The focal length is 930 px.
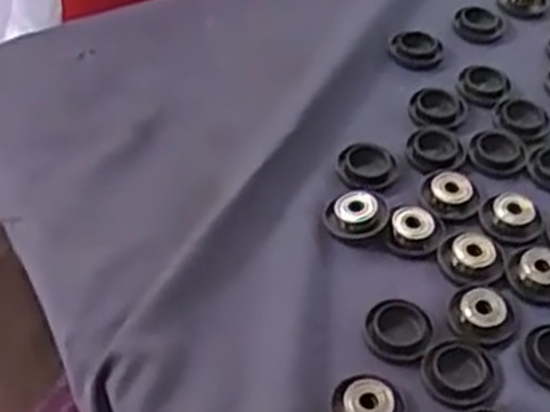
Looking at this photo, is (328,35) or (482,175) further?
(328,35)

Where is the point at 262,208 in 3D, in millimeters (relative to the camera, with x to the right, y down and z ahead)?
(-6, 1, 474)

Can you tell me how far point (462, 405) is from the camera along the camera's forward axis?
1.332 feet

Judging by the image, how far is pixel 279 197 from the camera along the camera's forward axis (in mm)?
482

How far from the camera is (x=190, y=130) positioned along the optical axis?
52.3 cm

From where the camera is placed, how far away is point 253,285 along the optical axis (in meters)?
0.444

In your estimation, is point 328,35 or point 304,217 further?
point 328,35

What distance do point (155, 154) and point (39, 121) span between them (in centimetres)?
6.9

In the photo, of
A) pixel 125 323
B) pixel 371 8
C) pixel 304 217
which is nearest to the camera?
pixel 125 323

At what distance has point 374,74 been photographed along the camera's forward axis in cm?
55.7

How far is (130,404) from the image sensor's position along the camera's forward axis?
40.9 cm

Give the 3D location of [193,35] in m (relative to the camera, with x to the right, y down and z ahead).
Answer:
(-0.050, -0.105, 0.579)

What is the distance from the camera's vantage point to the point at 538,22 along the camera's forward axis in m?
0.605

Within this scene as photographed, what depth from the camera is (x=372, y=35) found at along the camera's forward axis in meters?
0.583

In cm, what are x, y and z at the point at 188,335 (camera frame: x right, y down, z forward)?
(-3.9, 5.8, 42.3)

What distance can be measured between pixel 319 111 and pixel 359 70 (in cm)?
5.3

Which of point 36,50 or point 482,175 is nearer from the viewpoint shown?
point 482,175

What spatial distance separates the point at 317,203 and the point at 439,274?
0.076m

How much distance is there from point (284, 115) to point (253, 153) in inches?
1.28

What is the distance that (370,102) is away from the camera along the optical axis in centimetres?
53.9

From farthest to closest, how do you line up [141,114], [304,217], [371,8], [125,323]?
[371,8], [141,114], [304,217], [125,323]

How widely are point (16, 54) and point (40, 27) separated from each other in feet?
0.107

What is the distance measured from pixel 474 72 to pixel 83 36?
23.6 centimetres
